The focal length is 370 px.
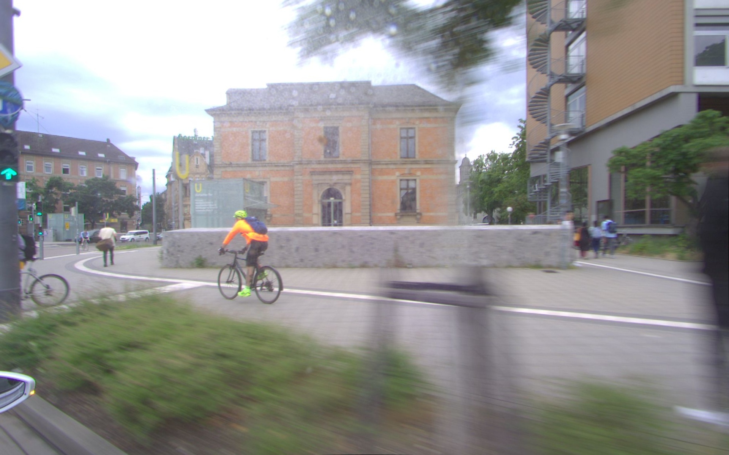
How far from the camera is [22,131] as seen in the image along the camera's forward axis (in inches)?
243

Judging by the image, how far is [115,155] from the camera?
78.3 metres

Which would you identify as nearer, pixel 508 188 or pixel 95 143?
pixel 508 188

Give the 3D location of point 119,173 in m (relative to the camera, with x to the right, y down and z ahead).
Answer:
(-51.39, -12.16, 77.82)

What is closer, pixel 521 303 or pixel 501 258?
pixel 521 303

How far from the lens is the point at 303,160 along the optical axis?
30.0 m

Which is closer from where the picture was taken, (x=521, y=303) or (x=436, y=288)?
(x=521, y=303)

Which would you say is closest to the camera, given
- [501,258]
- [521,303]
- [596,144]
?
[521,303]

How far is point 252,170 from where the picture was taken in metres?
31.0

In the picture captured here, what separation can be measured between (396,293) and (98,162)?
88.3 meters

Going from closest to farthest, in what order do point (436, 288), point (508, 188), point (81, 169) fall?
point (436, 288), point (508, 188), point (81, 169)

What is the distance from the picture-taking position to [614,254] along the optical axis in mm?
15644

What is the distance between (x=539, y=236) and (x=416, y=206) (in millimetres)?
19043

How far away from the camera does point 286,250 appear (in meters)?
13.2

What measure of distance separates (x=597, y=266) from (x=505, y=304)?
26.6 feet

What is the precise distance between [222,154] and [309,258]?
2190 centimetres

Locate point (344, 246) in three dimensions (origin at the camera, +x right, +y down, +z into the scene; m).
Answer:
(-0.70, 0.39, 12.78)

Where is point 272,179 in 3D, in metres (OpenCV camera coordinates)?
(-7.65, -4.41, 30.90)

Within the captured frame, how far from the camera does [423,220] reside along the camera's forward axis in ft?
99.7

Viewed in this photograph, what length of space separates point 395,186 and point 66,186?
6601cm

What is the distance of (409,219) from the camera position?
3046cm

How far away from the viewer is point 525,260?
38.5 ft

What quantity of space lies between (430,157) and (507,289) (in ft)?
77.3
